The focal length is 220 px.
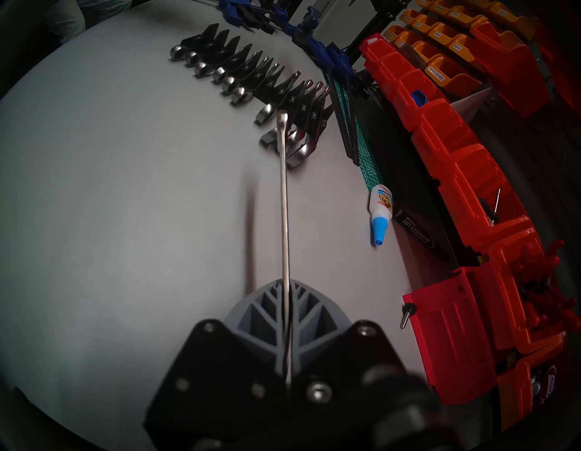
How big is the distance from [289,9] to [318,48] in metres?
0.19

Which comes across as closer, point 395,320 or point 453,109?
point 395,320

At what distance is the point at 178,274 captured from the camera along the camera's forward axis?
0.433 feet

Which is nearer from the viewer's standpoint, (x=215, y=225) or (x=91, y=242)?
(x=91, y=242)

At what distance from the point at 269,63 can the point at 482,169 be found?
0.31 metres

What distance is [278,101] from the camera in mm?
288

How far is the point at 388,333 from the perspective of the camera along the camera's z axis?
0.676 feet

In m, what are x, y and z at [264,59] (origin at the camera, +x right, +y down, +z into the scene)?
(-0.034, -0.255, 0.319)

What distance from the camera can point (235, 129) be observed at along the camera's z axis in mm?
230

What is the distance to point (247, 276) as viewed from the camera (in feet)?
0.51

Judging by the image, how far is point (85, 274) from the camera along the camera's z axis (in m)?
0.10

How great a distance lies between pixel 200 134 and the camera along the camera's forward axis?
0.20m

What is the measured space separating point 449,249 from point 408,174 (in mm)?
179

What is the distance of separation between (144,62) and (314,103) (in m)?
0.23

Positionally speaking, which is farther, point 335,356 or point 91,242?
point 91,242

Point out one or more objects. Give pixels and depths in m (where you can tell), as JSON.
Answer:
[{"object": "chrome wrench", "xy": [284, 201]}, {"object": "black wrench rack", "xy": [251, 65], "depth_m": 0.279}, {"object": "grey table", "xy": [126, 204], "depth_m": 0.134}]

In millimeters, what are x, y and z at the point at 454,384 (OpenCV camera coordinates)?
(172, 165, 181)

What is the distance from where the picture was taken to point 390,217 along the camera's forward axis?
0.28 meters
